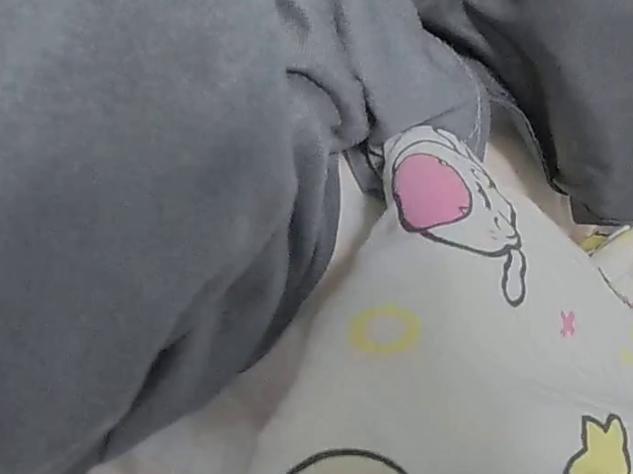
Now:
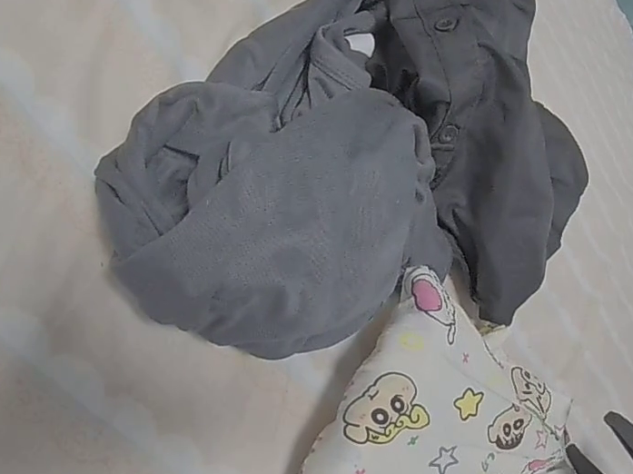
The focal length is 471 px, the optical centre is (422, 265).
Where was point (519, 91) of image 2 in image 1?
out of view
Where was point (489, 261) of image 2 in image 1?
[569, 91]
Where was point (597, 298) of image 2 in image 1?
out of view
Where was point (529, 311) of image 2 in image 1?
out of view
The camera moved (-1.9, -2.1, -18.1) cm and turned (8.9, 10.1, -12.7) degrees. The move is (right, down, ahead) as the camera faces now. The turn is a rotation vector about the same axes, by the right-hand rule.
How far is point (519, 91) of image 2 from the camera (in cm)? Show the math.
Same point in image 1: out of view, so can't triangulate
Depth: about 28.0 cm
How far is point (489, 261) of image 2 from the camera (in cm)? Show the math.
Same point in image 1: (569, 91)
Lens distortion: too large to triangulate
Depth: about 32.8 cm
